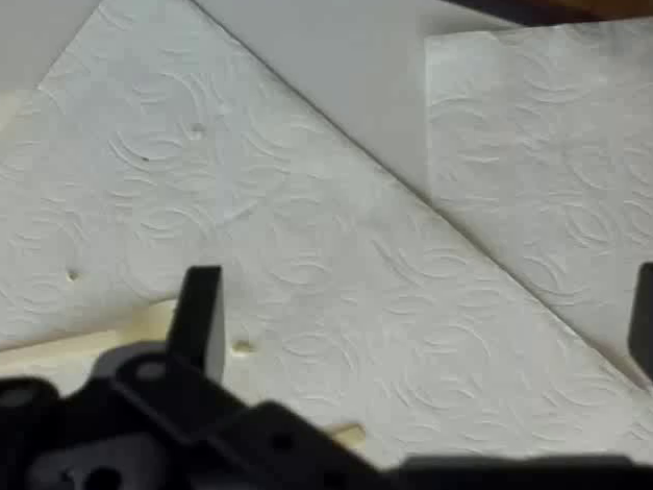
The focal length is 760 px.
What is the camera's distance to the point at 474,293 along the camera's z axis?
408 millimetres

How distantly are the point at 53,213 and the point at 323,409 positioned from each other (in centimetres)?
18.5

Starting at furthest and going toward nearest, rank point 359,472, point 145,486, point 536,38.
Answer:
point 536,38 > point 145,486 > point 359,472

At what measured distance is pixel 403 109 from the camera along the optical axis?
39.6 cm

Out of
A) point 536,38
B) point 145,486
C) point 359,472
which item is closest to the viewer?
point 359,472

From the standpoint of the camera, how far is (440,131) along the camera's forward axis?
15.60 inches

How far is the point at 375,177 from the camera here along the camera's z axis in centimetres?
40.2

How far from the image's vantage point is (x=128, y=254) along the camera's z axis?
0.420 meters

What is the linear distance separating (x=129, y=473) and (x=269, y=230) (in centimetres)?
29.9

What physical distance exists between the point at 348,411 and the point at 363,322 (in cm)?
5.2

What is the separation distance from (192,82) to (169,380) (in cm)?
31.0

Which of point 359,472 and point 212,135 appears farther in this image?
point 212,135

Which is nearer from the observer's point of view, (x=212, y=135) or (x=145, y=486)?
(x=145, y=486)

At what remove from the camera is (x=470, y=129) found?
39.5cm

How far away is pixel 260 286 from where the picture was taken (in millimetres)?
418

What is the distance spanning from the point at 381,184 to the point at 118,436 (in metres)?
0.302

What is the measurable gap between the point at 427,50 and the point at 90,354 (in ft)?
0.820

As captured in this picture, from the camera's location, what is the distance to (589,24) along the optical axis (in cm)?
38.2

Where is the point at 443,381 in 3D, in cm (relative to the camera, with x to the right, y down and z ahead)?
(6.2, 7.3, 42.0)

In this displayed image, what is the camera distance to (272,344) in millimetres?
423

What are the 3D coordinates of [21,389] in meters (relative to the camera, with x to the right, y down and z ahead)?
(-0.043, 0.021, 0.108)

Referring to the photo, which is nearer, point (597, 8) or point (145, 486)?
point (145, 486)

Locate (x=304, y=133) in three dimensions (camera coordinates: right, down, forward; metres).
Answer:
(-0.012, -0.059, 0.401)
